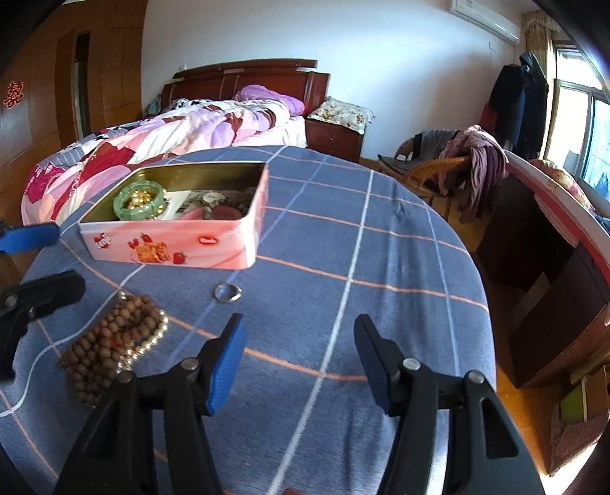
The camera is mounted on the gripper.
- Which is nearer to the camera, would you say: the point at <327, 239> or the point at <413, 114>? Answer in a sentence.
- Of the point at <327, 239> and the point at <413, 114>, the shallower in depth is the point at <327, 239>.
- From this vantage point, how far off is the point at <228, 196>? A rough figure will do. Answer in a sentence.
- From the look of it, the point at <228, 196> is 29 cm from the camera.
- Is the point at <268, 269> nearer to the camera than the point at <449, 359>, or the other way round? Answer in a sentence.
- Between the point at <449, 359> and the point at <268, 269>, the one that comes first in depth is the point at <449, 359>.
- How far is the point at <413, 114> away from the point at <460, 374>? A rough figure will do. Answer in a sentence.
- The distance from the point at <413, 114> to the point at <460, 374> is 245 cm.
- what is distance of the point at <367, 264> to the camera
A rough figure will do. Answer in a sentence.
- The point at <367, 264> has a depth from the camera of 21 cm.
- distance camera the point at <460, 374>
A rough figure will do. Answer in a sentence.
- The distance between the camera and the point at <460, 374> comes out to 12 cm.
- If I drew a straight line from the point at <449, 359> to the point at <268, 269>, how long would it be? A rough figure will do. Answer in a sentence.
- Between the point at <449, 359> and the point at <268, 269>, the distance is 16 cm.
